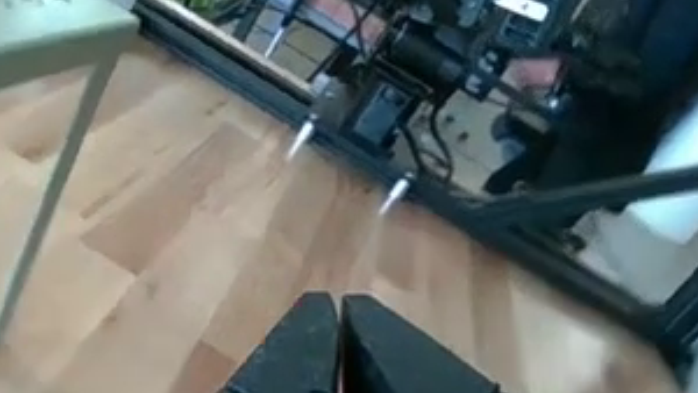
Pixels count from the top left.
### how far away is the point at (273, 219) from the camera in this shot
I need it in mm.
It's about 552 millimetres away.

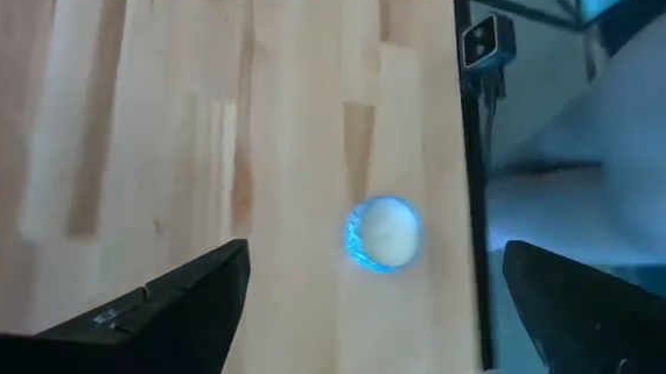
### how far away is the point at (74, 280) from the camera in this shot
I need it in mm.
It's about 250 millimetres away.

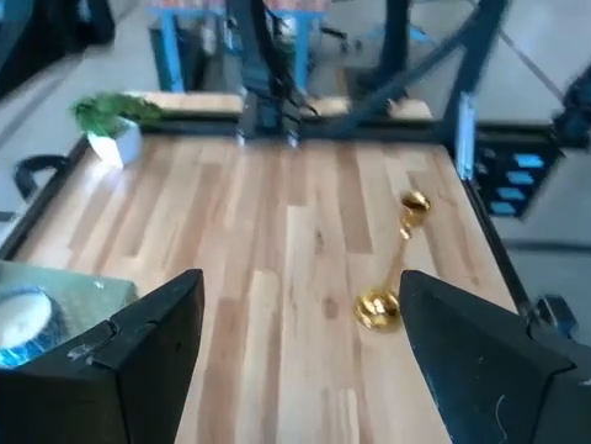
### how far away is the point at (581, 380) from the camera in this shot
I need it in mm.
It's about 57 millimetres away.

